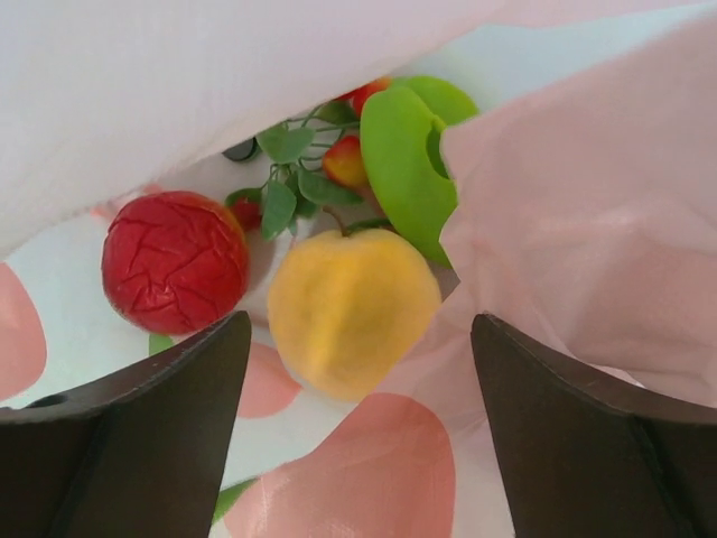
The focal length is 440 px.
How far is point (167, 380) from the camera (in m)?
0.09
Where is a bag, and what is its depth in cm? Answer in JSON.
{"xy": [578, 238], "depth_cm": 15.8}
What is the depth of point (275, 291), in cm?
19.6
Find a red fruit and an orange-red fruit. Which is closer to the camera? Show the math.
Red fruit: at (175, 254), depth ~ 18.8 cm
Orange-red fruit: at (342, 163), depth ~ 22.0 cm
Compare the depths: 18.8 < 22.0
Answer: red fruit
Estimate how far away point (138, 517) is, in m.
0.08
